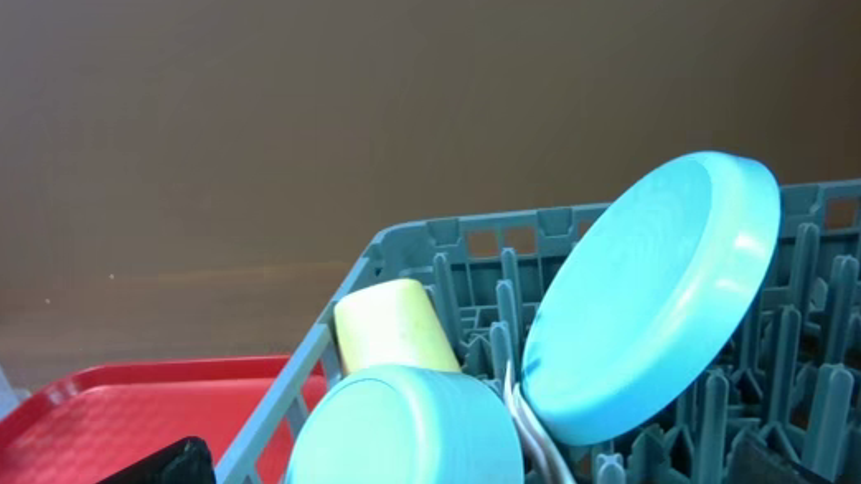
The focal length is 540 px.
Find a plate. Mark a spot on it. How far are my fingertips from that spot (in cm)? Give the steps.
Where the fingertips would meet: at (468, 464), depth ≈ 9.5 cm
Plate: at (649, 294), depth ≈ 24.4 cm
Forward = object depth - fingertip depth = 24.4 - 9.5 = 14.9 cm
Right of the fingertips ≈ 8.2 cm
Down from the fingertips ≈ -2.3 cm
Straight-line distance = √(forward² + right² + down²) = √(14.9² + 8.2² + (-2.3)²) = 17.2 cm
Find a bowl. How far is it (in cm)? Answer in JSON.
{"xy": [401, 458], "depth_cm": 20.7}
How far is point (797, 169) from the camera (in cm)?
57.3
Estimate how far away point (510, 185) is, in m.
0.617
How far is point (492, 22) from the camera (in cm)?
54.4
